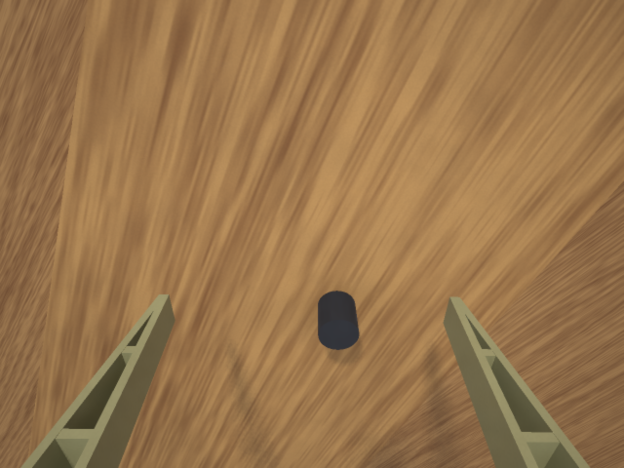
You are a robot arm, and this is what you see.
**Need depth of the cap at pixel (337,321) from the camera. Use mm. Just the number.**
193

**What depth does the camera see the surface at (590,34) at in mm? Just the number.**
149

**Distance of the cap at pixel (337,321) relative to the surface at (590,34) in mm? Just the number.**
155

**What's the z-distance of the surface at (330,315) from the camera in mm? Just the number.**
196

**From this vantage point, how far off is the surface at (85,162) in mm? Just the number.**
176

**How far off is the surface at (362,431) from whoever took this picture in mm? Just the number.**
274

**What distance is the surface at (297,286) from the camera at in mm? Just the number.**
210

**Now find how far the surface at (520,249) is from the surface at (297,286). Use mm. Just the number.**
113

